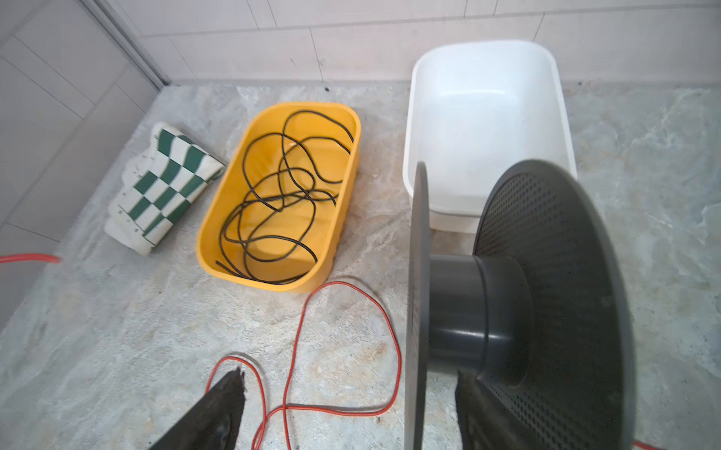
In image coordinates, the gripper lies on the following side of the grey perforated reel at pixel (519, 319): left.
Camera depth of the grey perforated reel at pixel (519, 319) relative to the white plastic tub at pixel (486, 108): closer.
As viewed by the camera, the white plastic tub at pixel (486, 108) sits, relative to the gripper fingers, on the right.
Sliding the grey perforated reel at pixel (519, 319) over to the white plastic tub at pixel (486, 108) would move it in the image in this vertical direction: up.
